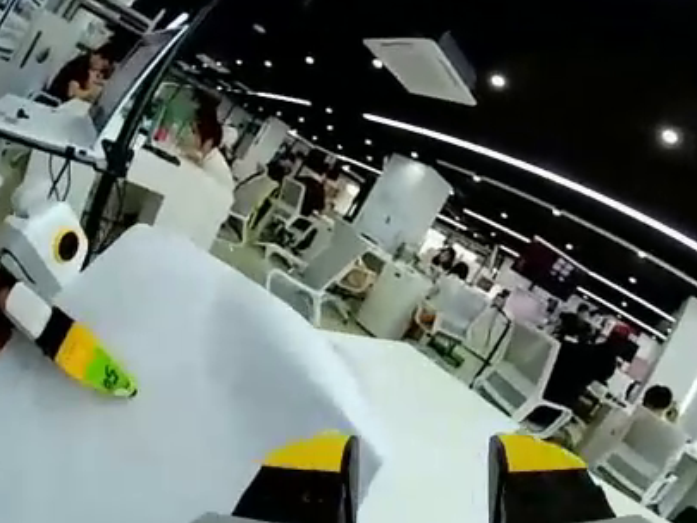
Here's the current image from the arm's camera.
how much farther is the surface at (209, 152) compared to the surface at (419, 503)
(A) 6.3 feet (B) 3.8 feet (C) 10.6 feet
A
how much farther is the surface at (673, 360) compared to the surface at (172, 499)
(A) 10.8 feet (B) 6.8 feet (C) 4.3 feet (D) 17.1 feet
A
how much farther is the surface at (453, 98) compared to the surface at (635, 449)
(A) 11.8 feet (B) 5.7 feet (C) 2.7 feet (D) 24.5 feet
B
